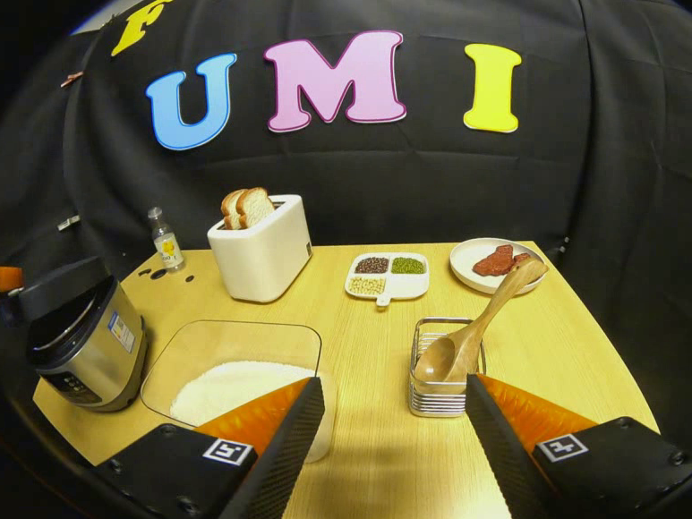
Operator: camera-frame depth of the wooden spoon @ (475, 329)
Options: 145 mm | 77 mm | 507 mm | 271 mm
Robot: 271 mm
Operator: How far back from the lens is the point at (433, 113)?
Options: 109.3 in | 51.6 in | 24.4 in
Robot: 24.4 in
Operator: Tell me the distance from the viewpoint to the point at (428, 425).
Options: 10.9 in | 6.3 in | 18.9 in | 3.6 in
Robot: 10.9 in
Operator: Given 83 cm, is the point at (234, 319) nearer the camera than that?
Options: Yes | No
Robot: Yes
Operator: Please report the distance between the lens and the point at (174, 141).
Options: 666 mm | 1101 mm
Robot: 666 mm
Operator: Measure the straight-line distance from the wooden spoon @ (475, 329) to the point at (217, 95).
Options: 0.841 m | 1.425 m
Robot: 0.841 m
